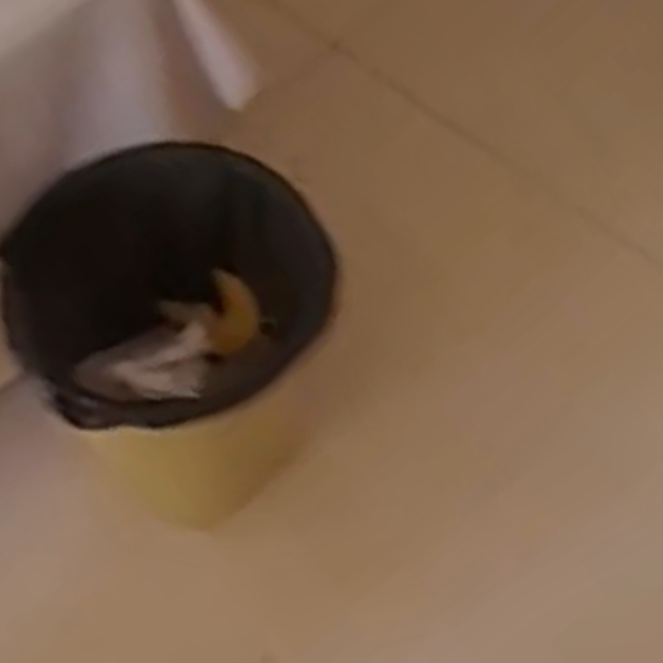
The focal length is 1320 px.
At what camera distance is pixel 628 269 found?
141.5 centimetres

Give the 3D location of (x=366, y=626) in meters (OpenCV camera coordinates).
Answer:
(0.030, 0.250, 1.155)

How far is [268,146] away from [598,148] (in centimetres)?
43.9

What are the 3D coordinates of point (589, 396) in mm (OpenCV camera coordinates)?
(254, 63, 1310)

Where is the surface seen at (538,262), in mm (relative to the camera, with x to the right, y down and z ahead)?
(221, -74, 1407)

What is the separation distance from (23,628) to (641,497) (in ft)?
1.854

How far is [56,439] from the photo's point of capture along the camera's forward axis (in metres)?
1.235

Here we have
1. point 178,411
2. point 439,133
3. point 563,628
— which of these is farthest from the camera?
point 439,133

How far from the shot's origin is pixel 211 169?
1087 mm

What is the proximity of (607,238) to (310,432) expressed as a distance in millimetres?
423

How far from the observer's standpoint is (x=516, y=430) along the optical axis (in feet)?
4.186

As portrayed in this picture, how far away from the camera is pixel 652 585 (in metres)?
1.170

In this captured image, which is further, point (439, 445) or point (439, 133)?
point (439, 133)

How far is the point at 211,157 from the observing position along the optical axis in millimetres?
1082

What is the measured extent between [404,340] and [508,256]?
6.75 inches

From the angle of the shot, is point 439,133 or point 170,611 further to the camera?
point 439,133

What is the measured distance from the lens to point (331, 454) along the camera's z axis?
1243mm

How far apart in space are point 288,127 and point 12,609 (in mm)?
563

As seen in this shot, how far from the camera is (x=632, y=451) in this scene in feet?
4.161

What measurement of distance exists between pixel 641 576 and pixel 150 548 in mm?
432

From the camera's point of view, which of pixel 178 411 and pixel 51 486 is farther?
pixel 51 486

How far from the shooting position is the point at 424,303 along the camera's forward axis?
53.23 inches

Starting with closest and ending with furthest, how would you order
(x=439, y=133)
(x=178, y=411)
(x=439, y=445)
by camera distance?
1. (x=178, y=411)
2. (x=439, y=445)
3. (x=439, y=133)
